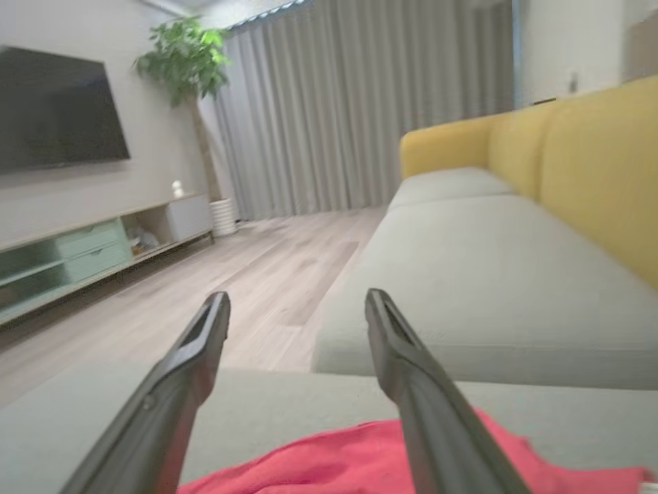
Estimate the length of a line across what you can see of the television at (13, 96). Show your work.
Real size ≈ 71.5 cm
Endpoints: (8, 46), (22, 170)
Apparent size = √((22 - 8)² + (170 - 46)²) = 125 px
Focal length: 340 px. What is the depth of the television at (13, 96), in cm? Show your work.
Distance = focal length · real size / apparent size = 340 · 71.5 / 125 = 194.5 cm
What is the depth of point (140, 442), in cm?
6.3
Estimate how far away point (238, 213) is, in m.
4.064
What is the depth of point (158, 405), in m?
0.069
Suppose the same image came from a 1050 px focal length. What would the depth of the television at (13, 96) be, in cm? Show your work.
Distance = focal length · real size / apparent size = 1050 · 71.5 / 125 = 600.6 cm
